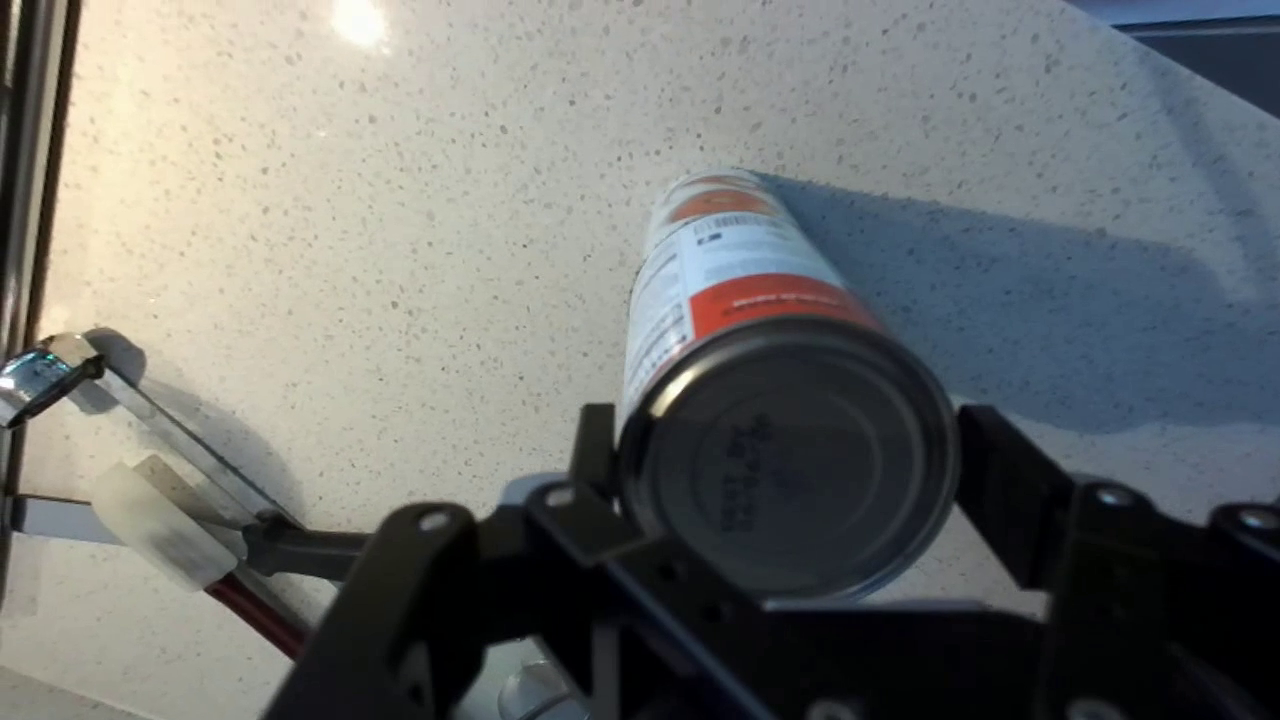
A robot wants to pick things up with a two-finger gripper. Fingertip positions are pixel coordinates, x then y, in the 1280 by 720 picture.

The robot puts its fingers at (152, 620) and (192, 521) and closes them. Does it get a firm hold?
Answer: No

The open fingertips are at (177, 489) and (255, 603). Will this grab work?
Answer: No

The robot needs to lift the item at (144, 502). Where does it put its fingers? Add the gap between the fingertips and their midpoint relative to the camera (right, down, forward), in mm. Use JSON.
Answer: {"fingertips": [[196, 596], [240, 496]], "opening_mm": 86, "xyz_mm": [-256, 111, 440]}

